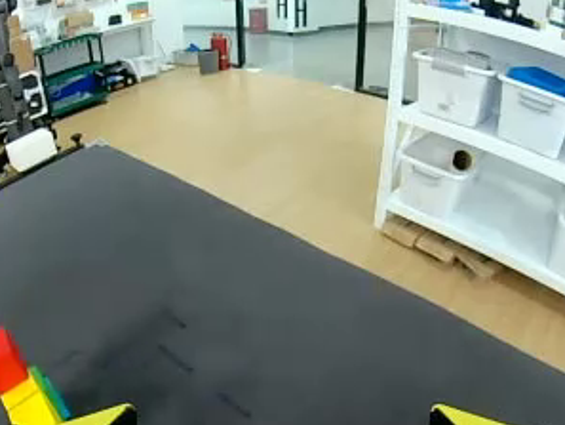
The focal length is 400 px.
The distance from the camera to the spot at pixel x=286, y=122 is 2.75 m.
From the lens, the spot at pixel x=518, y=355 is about 0.33 m away.
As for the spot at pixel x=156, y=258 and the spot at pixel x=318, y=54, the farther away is the spot at pixel x=318, y=54.
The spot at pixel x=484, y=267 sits 1.41 m from the camera.
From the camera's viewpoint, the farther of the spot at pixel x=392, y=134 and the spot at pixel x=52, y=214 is the spot at pixel x=392, y=134.
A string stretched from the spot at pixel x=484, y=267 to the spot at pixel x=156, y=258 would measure 1.33 m.
